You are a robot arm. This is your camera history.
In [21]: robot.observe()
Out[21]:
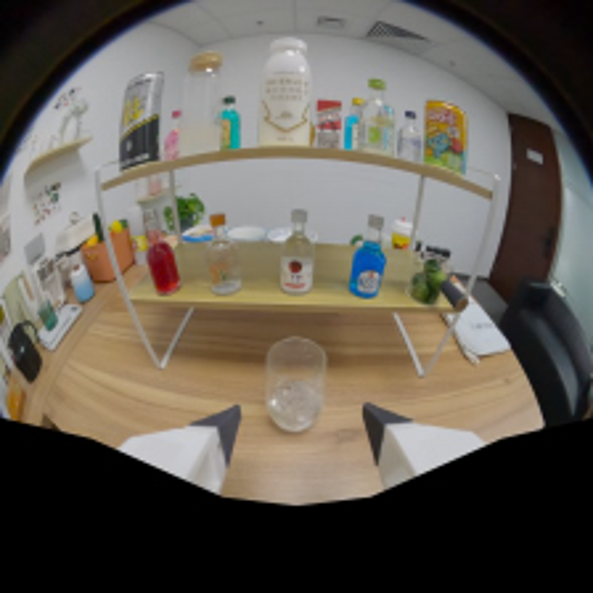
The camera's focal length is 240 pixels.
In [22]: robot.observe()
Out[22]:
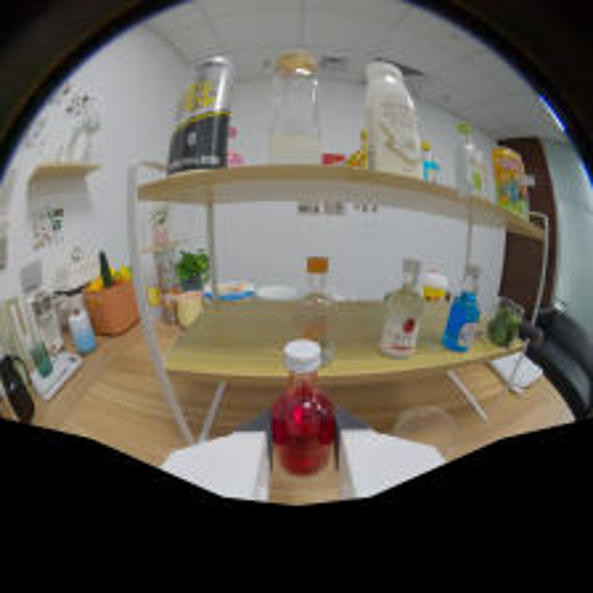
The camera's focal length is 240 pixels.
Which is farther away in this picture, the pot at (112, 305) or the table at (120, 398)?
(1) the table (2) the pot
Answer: 2
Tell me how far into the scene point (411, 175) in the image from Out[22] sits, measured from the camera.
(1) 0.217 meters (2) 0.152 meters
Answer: 2
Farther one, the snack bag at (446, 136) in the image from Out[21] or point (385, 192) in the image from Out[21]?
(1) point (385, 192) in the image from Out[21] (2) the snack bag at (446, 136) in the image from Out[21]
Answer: 1
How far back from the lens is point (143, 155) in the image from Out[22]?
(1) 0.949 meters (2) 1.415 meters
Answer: 1
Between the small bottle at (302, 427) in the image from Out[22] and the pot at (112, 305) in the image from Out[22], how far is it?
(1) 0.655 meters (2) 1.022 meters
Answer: 1
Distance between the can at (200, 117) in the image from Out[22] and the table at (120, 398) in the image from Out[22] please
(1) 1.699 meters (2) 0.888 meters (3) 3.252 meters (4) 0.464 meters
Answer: 4
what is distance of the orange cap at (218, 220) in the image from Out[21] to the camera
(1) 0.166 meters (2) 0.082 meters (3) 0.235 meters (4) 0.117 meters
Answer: 3
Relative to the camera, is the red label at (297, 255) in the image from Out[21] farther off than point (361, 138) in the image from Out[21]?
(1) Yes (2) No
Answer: 1
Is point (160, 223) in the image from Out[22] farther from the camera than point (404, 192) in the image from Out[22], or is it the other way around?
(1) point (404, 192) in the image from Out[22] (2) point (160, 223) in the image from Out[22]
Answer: 2
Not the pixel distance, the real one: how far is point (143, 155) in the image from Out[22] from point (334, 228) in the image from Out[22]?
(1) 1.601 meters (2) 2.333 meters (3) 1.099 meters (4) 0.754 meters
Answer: 1
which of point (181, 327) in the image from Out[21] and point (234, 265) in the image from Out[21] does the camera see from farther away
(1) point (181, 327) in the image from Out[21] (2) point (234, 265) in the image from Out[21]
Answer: 1
